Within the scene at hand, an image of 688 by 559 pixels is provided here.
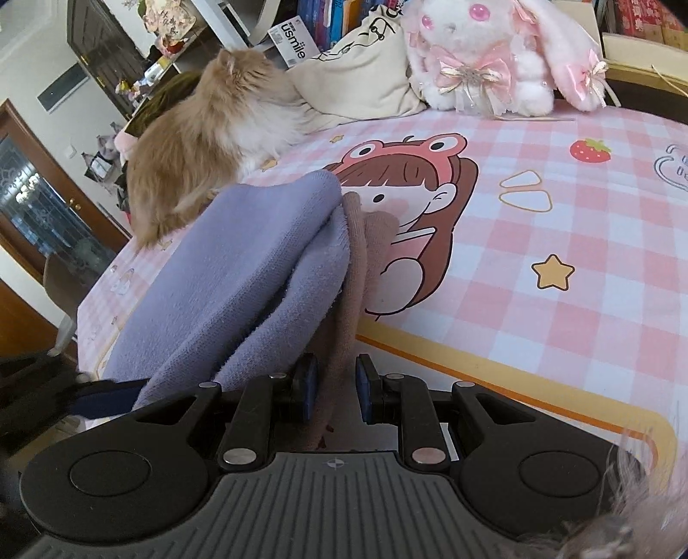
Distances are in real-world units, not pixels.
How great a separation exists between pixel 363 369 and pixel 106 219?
281.7cm

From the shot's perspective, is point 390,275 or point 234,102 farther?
point 234,102

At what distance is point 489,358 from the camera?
140mm

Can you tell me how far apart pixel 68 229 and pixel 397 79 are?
2957 mm

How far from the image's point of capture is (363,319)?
0.192 m

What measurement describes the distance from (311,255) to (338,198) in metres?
0.044

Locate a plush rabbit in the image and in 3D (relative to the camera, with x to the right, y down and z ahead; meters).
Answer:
[486,56], at (0.144, -0.215, 0.217)

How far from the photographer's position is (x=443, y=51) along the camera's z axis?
9.70 inches

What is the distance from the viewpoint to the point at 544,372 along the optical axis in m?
0.121

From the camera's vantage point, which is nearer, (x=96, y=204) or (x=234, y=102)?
(x=234, y=102)

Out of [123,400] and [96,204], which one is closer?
[123,400]

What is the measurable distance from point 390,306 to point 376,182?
0.143m

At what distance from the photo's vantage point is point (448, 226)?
0.677ft

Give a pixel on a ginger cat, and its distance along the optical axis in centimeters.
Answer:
(202, 142), 42.9 centimeters

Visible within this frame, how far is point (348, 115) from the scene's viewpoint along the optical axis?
40.3 cm

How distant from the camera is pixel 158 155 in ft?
1.465

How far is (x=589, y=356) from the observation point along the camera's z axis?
11.3 cm

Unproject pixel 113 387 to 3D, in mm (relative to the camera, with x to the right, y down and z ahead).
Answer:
(-105, 48, 123)

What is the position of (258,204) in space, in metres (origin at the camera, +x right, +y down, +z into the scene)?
(-0.055, -0.062, 0.231)
